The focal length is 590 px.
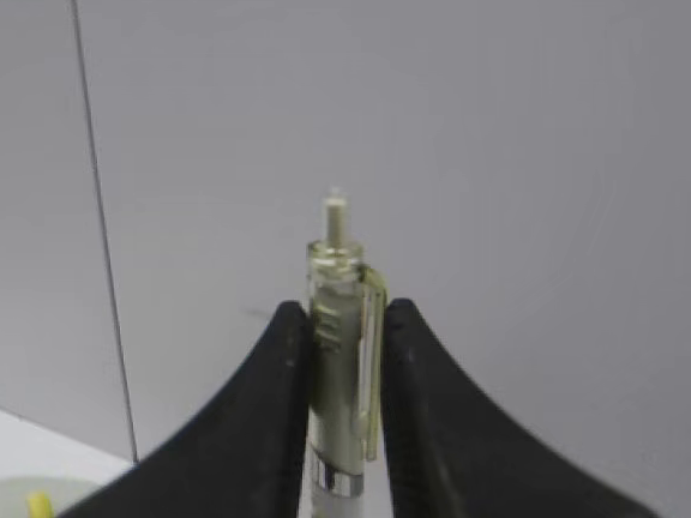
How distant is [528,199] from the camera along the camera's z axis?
0.281 meters

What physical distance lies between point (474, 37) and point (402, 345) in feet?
0.670

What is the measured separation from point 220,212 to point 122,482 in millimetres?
302

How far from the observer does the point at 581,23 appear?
0.243m

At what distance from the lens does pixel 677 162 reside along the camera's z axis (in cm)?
25.0

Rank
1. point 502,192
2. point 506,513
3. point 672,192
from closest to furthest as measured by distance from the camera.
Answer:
point 506,513 < point 672,192 < point 502,192

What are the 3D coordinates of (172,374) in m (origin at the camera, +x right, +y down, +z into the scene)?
(-0.124, 0.082, 0.430)

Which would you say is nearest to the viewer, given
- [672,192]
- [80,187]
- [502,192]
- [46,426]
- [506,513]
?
[506,513]

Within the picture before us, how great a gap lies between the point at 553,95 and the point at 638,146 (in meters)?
0.043

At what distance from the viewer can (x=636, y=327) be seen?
0.921ft

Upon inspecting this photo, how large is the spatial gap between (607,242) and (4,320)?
0.458 metres

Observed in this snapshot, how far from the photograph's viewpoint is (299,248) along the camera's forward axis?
0.346 m

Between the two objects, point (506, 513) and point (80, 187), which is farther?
point (80, 187)

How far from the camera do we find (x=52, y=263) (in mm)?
440

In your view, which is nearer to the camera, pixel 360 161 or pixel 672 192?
pixel 672 192

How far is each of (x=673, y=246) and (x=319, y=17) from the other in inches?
7.72

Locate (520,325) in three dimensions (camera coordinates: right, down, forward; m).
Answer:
(0.090, 0.034, 0.305)

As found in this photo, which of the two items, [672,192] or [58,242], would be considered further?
[58,242]

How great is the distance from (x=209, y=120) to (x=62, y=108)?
0.109m

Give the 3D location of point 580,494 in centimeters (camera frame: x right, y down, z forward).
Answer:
(2.4, 2.4, 6.2)

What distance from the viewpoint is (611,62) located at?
0.802 feet

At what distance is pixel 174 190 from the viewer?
36.5cm

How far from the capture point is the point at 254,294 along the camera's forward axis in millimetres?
375
